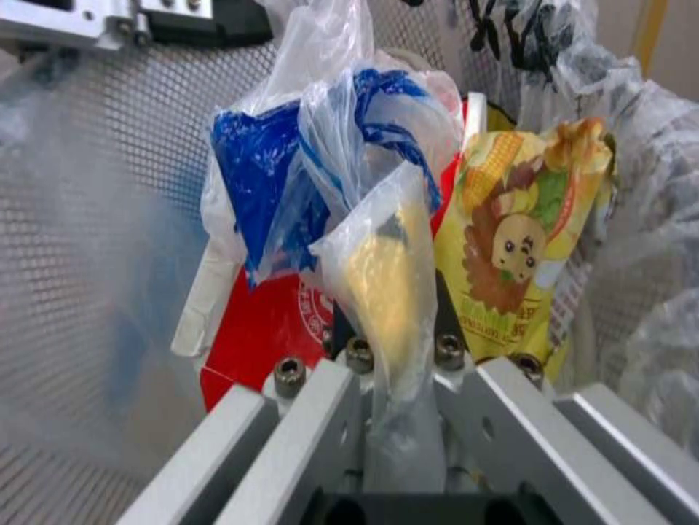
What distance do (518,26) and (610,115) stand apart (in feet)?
0.15

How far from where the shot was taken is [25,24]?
0.391 feet

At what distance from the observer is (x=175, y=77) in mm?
159

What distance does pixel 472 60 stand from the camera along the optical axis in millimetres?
163

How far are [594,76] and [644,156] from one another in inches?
1.05

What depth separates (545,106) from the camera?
0.14 meters

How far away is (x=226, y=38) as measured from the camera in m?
0.16

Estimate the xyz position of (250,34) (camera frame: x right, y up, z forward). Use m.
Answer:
(-0.047, 0.080, 0.163)

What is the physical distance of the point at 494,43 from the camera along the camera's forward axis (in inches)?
5.90

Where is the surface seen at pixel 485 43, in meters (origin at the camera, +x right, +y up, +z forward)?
(0.059, 0.073, 0.154)

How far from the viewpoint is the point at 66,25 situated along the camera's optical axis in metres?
0.12

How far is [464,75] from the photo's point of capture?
0.558ft

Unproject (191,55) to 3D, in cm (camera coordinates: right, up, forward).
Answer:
(-7.2, 7.0, 15.8)

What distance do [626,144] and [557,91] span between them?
30 millimetres

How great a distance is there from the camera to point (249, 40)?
16.3 centimetres
